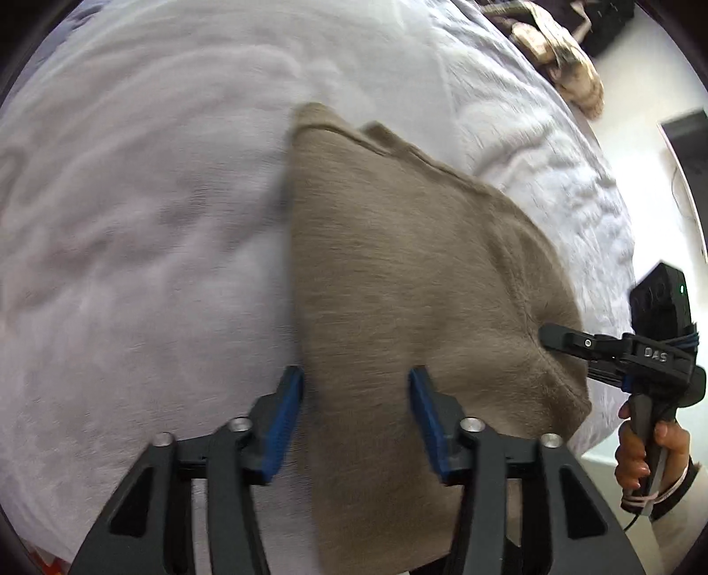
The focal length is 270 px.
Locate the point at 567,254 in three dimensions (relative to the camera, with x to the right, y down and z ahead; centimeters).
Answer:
(29.5, -6.6, 29.3)

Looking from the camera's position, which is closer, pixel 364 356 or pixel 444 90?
pixel 364 356

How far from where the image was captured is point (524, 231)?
19.3 cm

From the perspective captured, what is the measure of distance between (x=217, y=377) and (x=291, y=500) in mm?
83

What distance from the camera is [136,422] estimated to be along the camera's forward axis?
100 millimetres

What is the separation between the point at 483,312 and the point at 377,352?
3.25 inches

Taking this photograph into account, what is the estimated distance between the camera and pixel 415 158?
171mm

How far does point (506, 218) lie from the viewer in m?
0.190

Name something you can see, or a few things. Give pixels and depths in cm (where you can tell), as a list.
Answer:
- pale lilac bedspread (155,243): 11.8 cm
- striped beige garment (562,61)

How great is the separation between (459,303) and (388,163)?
0.099 metres

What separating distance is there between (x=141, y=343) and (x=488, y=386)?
20.5 centimetres

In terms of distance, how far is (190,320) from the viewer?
4.84 inches

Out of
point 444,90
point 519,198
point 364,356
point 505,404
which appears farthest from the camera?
point 519,198

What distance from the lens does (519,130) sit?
0.280 meters

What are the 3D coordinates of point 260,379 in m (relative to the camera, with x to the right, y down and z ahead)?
(-0.050, 0.040, 0.133)

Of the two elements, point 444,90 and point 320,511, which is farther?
point 444,90

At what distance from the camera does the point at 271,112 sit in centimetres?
15.2

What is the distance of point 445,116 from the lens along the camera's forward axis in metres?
0.218
